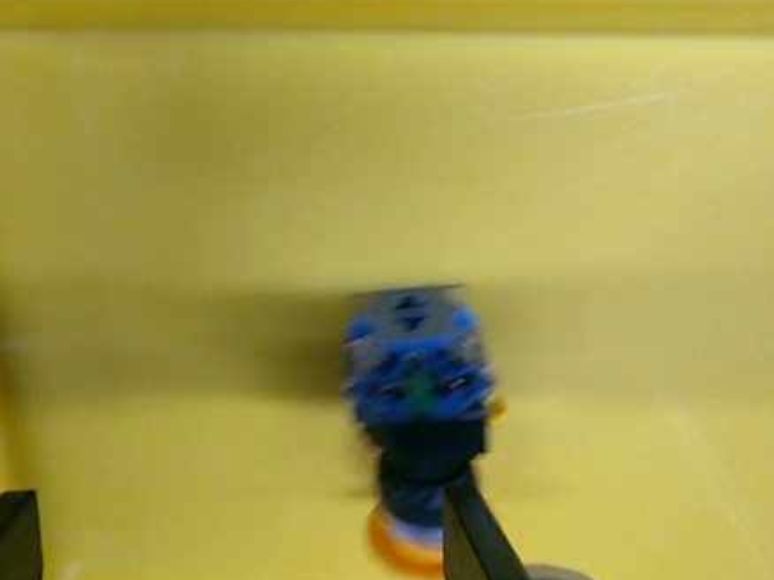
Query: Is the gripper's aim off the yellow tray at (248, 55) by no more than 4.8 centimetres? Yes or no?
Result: No
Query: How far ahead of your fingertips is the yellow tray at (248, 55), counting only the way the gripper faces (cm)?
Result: Around 1.6 centimetres forward.
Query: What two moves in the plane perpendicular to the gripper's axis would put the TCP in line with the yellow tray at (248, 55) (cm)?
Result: It's 0.1 centimetres right and 10.6 centimetres up in the gripper's frame.
